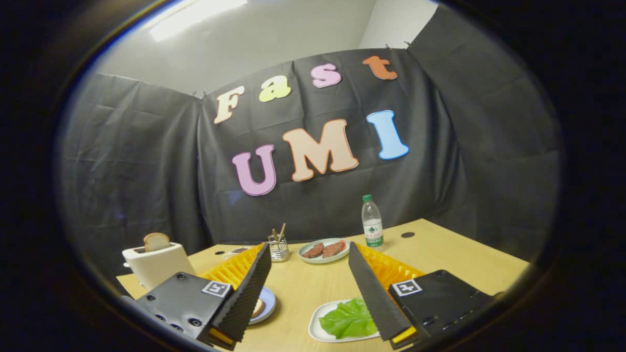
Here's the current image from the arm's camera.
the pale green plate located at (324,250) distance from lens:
23.9 inches
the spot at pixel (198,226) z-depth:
36.4 inches
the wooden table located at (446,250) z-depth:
14.0 inches
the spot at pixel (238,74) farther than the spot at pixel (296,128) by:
7.0 inches
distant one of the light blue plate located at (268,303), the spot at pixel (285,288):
The spot at pixel (285,288)
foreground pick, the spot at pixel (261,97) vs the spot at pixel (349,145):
The spot at pixel (349,145)
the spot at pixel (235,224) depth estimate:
39.6 inches
